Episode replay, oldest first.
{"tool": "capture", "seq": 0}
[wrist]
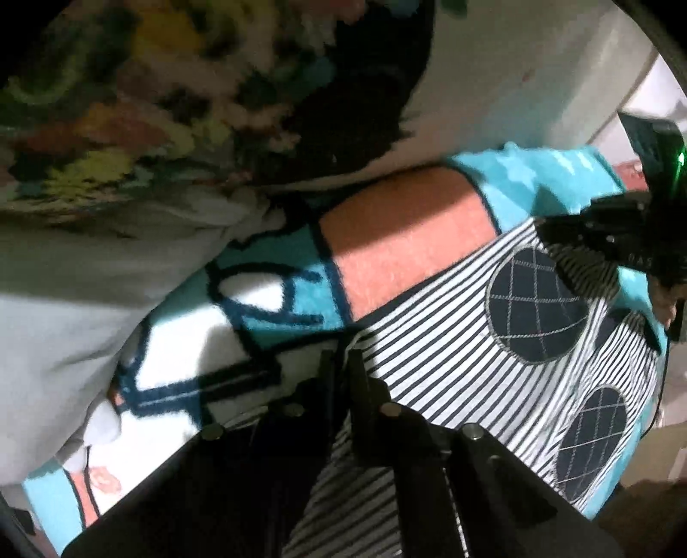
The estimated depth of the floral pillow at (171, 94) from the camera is 4.4 cm.
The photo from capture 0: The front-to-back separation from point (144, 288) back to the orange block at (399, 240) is 5.4 cm.
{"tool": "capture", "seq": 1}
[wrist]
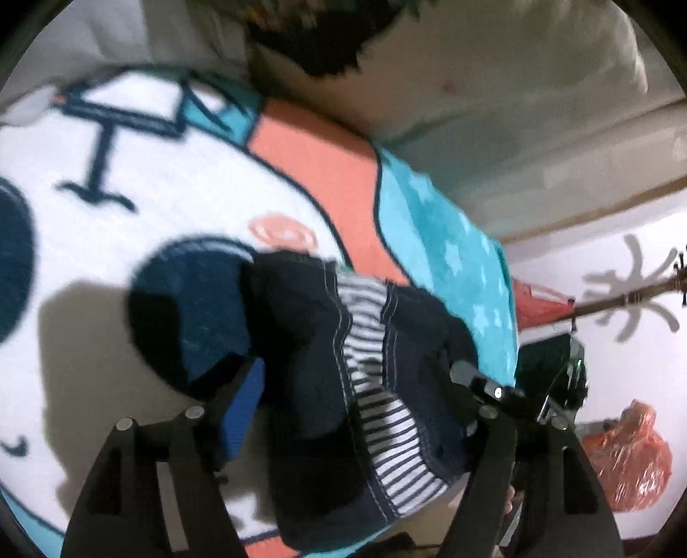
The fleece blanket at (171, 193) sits 11.5 cm from the camera.
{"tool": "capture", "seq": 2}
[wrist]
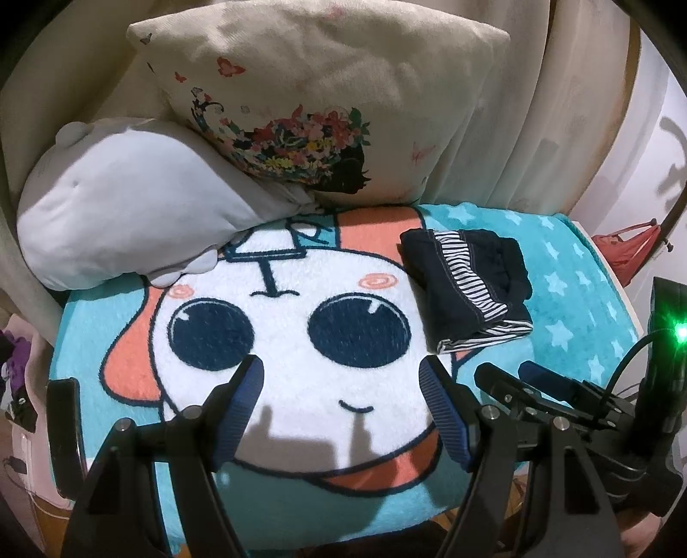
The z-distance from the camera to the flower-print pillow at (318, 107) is 20.2 cm.
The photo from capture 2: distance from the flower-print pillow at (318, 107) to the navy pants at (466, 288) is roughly 24.2 cm
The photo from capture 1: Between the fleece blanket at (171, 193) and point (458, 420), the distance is 16.6 cm.
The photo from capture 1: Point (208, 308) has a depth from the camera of 12.0 cm.
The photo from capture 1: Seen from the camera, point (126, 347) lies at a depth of 8.8 cm.
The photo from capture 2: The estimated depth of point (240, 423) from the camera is 8.6 cm.
